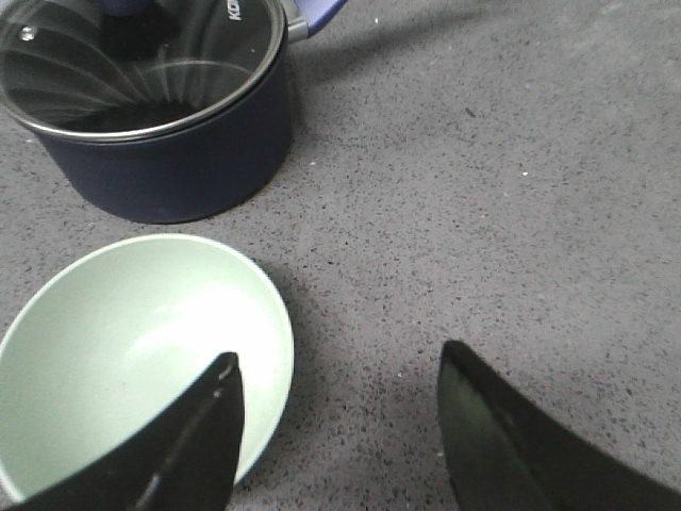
Query: Judge whether point (432, 348) lies more than 6.9 inches away from the camera.
Result: yes
Query: Pick the farther one: point (116, 181) or point (450, 125).
Result: point (450, 125)
Query: What's the spatial distance between point (149, 186) and point (432, 348)?
Result: about 7.2 inches
